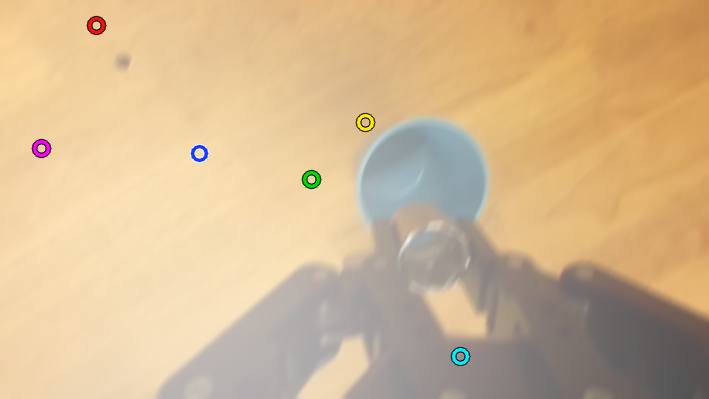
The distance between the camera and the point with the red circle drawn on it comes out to 26.0 cm.
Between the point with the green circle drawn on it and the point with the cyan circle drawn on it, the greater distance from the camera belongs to the point with the green circle drawn on it.
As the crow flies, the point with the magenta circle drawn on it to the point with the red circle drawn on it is 9.0 cm.
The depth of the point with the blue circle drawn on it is 28.7 cm.
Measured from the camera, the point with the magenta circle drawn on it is 27.4 cm away.
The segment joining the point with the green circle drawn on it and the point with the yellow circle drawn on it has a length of 5.8 cm.
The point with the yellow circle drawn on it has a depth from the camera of 29.6 cm.
